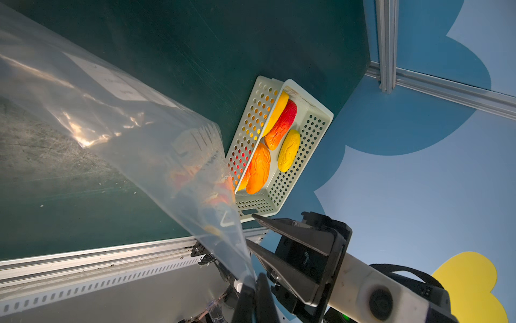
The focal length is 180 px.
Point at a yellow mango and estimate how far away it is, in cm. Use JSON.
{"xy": [291, 144], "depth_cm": 51.4}
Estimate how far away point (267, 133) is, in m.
0.444
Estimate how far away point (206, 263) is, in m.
0.671
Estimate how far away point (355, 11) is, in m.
0.434
